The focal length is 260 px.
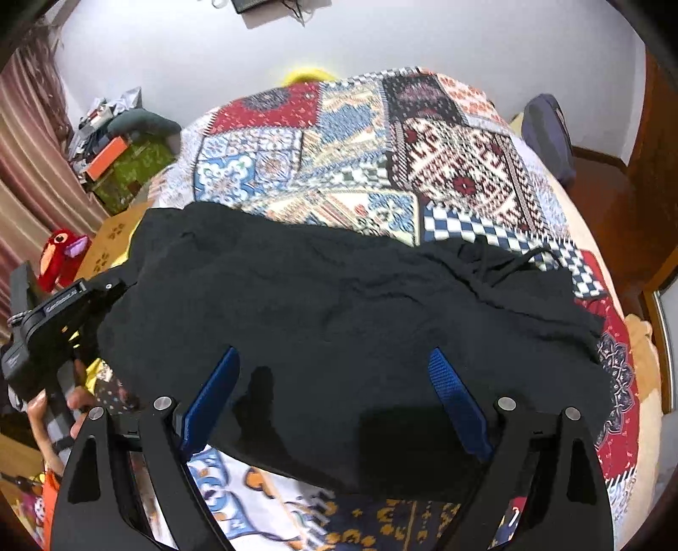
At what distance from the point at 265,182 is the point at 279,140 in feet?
0.311

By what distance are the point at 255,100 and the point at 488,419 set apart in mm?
676

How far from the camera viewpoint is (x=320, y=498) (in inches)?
5.30

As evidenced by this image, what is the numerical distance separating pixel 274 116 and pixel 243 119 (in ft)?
0.229

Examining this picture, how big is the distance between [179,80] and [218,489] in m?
1.707

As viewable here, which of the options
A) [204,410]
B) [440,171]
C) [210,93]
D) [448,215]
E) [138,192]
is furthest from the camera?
[210,93]

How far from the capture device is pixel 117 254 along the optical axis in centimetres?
57.3

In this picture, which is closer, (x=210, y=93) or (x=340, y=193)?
(x=340, y=193)

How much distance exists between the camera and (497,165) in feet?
1.046

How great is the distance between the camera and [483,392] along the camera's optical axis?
0.073m

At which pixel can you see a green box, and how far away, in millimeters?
[126, 168], 1025 millimeters

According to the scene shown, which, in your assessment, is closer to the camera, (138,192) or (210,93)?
(138,192)

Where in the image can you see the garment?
(339, 296)

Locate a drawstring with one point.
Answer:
(524, 260)

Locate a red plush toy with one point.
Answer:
(60, 254)

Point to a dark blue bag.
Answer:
[546,134]

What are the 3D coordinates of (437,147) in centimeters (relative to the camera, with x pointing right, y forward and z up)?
(16.3, 33.6, 20.1)

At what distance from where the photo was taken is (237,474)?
0.499ft

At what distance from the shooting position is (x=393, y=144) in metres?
0.345

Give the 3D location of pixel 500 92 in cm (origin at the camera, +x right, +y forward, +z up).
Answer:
(85.3, 84.3, 94.4)

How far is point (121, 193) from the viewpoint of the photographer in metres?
1.111

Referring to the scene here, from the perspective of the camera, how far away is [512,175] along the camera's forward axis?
1.015 ft
